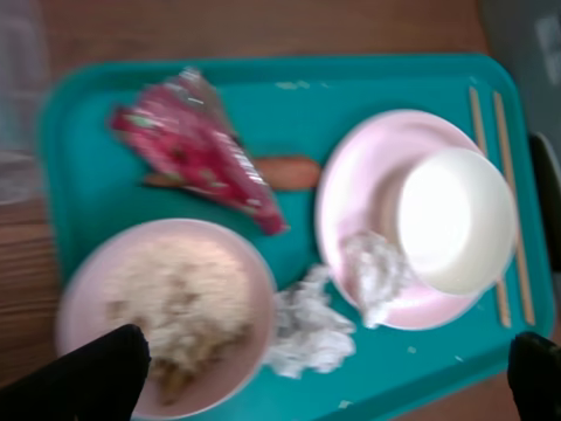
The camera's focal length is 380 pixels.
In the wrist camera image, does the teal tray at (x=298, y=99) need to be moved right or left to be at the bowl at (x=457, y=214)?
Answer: right
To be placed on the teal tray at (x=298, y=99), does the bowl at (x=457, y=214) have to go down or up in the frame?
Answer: up
